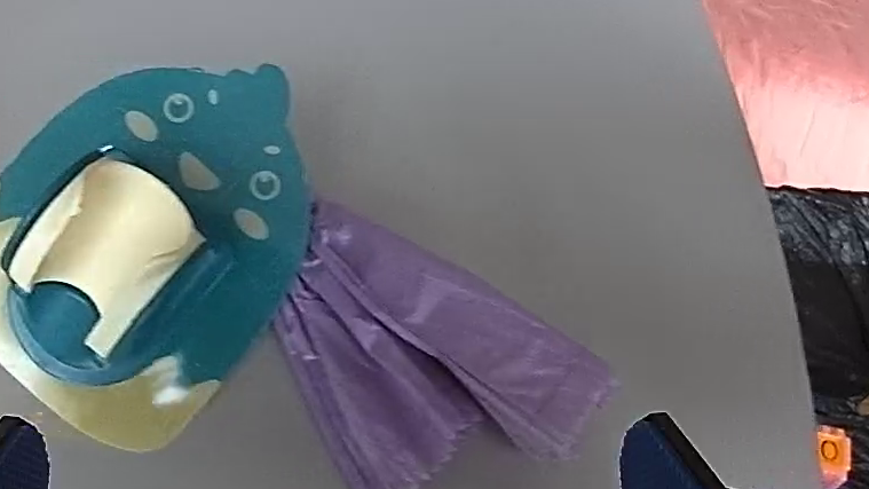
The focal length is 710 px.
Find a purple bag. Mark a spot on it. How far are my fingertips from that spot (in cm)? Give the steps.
Where the fingertips would meet: pixel (338, 429), depth ≈ 13.1 cm
Purple bag: pixel (402, 348), depth ≈ 16.9 cm
Forward = object depth - fingertip depth = 16.9 - 13.1 = 3.8 cm
Right of the fingertips ≈ 1.5 cm
Down from the fingertips ≈ -1.0 cm
Total distance = √(forward² + right² + down²) = √(3.8² + 1.5² + (-1.0)²) = 4.2 cm
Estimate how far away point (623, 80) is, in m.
0.269
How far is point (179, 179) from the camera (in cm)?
17.9
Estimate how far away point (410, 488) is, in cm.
16.1
